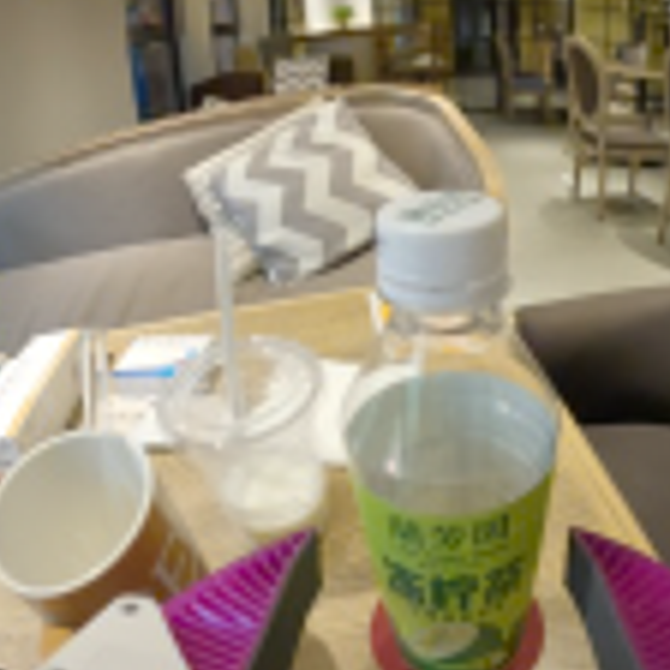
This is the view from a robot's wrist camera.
### camera to the white cup located at (62, 511) longer than camera to the chevron cushion located at (326, 188)? True or false?
false

### Quick one: the spot at pixel (242, 595) nearer the lens than the spot at pixel (188, 26)? True or false?
true

### Where along the depth axis is the spot at pixel (302, 457), counting from the camera?
255 mm

### Which is nearer in depth, the spot at pixel (128, 50) or the spot at pixel (637, 128)?
the spot at pixel (637, 128)

### the camera and the spot at pixel (451, 14) less than 3000 mm apart? True or false?
false

### how far is it the chevron cushion located at (326, 188) to the spot at pixel (242, 595)
1095 mm

